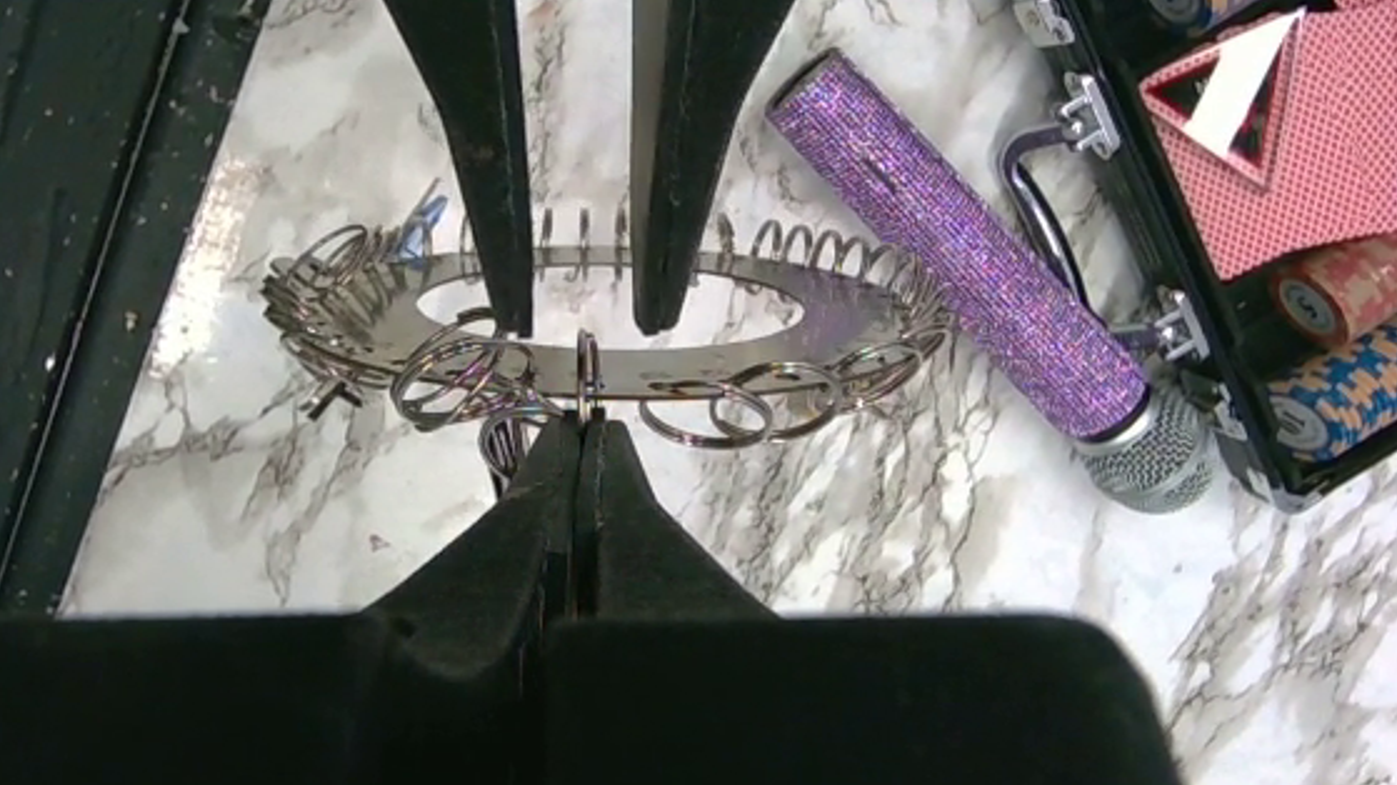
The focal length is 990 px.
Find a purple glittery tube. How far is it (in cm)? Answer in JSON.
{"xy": [840, 126], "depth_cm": 35.2}
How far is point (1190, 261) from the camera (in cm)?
37.5
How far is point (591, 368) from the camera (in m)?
0.160
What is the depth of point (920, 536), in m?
0.430
